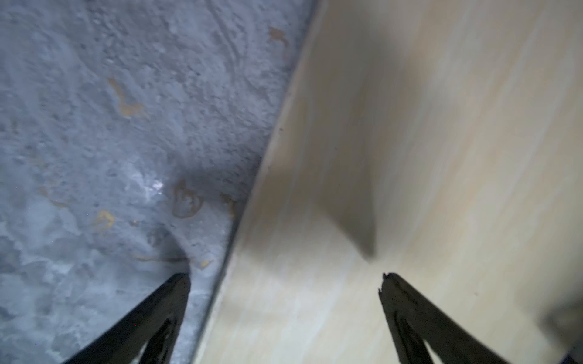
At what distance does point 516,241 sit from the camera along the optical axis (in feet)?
0.431

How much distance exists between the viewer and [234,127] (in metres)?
0.085

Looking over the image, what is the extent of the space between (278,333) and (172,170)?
0.102 m

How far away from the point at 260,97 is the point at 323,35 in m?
0.033

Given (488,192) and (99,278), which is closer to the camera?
(99,278)

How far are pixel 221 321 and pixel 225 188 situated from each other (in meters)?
0.070

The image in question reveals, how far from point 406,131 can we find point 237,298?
116mm

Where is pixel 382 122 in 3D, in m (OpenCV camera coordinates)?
(0.043, -0.022, 0.094)

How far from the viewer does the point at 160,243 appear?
0.093 m

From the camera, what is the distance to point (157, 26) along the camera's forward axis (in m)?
0.071

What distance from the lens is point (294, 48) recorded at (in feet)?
0.263

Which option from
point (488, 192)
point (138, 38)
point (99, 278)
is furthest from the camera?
point (488, 192)

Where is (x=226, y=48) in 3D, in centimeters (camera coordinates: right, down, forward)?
(-2.3, -4.4, 7.7)

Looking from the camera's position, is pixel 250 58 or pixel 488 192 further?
pixel 488 192

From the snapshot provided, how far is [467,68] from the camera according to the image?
0.308ft

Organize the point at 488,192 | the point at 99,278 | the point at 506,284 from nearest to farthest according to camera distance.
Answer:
1. the point at 99,278
2. the point at 488,192
3. the point at 506,284

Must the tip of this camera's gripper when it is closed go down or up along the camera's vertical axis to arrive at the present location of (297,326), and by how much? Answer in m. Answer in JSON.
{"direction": "down", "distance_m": 0.033}

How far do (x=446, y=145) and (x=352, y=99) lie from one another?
0.184ft

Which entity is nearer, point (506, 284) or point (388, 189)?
point (388, 189)

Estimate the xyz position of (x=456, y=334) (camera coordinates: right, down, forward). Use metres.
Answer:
(0.050, 0.045, 0.060)

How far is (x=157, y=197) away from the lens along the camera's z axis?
8.7 centimetres

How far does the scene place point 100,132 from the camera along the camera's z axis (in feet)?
0.252

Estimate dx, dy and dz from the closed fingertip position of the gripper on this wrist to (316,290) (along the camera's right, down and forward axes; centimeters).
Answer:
(1.6, 1.1, 1.9)

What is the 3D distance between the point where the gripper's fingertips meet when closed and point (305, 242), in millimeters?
22

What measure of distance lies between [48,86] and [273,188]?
0.087m

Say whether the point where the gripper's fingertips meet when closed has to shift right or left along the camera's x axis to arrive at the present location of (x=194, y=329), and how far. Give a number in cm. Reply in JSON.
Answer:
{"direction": "left", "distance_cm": 4.9}

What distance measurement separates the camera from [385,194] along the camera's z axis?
0.348ft
